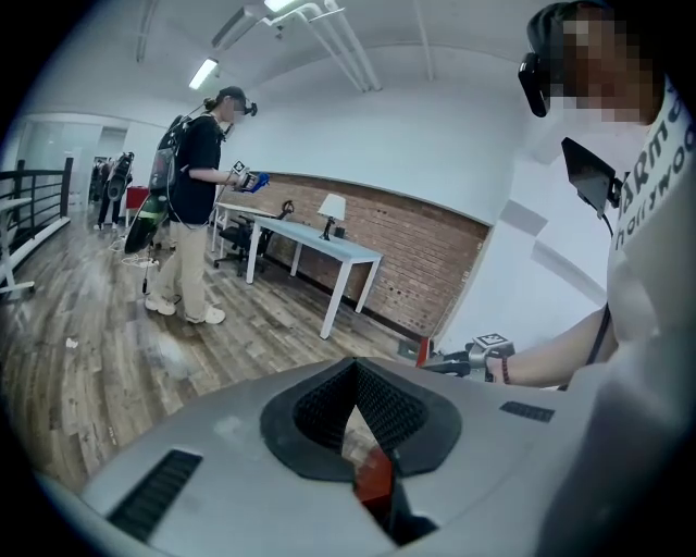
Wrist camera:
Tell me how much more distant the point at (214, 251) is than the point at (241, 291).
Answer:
About 0.54 m further away.
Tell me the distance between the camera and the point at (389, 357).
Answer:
About 1.36 m.
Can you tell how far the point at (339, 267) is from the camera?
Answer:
I'd estimate 2.00 m.
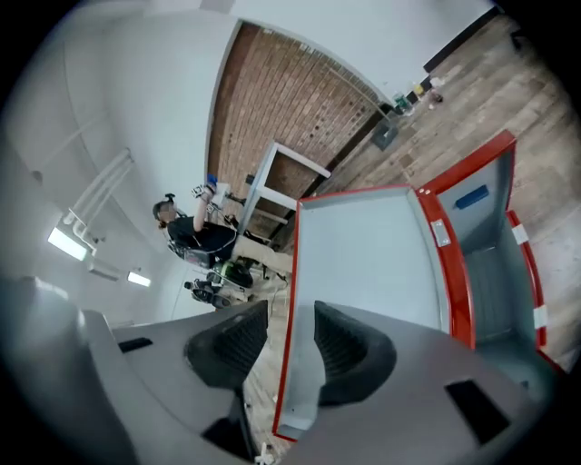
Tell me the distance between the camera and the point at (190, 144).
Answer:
About 1.17 m.
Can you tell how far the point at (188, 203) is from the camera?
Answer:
I'd estimate 2.03 m.
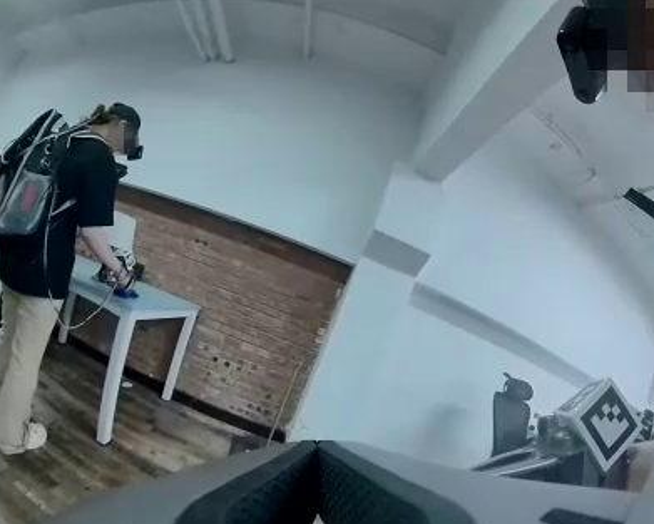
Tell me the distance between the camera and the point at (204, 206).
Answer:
About 1.68 m.
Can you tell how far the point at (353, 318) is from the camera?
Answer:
I'd estimate 1.59 m.
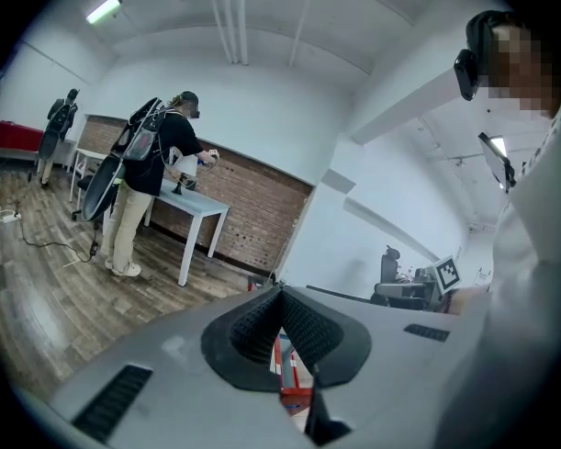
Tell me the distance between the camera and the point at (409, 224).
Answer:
About 1.98 m.
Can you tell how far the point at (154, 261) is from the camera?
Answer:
I'd estimate 1.10 m.
